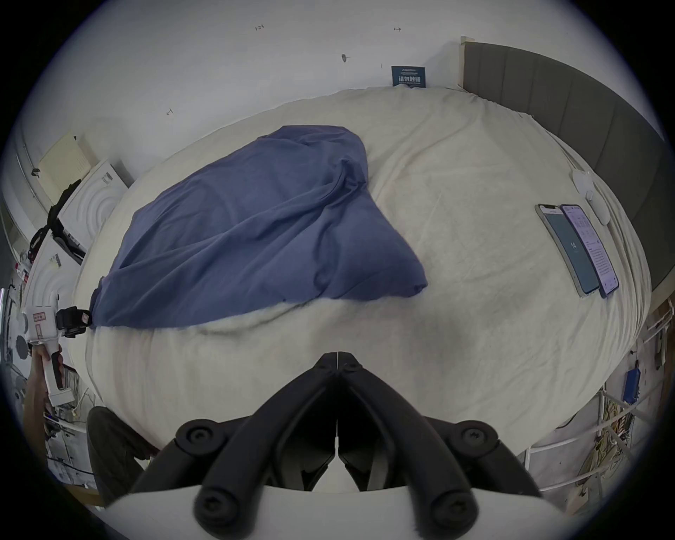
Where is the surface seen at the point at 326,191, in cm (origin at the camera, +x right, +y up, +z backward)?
(-1.3, 9.2, -22.1)

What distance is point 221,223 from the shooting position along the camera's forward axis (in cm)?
25.2

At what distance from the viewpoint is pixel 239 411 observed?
13.0 cm

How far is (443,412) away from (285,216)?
0.241 m

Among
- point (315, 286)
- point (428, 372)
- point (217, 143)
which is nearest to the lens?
point (428, 372)

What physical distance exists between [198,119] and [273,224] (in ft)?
3.803

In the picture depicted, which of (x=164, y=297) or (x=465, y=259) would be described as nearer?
(x=465, y=259)

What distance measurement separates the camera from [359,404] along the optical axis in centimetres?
6.7

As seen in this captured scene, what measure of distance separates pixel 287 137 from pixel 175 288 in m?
0.299

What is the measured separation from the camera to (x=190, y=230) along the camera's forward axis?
0.858ft

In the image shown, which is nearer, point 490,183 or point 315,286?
point 315,286

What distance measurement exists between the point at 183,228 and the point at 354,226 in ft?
0.954

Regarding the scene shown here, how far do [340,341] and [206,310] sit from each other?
14.8cm

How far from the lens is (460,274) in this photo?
0.159 m

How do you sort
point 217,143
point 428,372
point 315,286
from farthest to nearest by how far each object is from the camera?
point 217,143, point 315,286, point 428,372

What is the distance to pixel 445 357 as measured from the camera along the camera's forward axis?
0.129 metres

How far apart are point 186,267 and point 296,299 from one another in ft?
0.537

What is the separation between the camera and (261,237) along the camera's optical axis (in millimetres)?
219

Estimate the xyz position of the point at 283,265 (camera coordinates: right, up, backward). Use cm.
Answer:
(-5.3, 0.5, -18.9)

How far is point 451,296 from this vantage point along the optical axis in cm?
15.1

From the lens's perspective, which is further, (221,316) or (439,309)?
(221,316)

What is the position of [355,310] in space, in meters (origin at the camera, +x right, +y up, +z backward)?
(0.015, -0.033, -0.161)

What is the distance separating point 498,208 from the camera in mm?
188
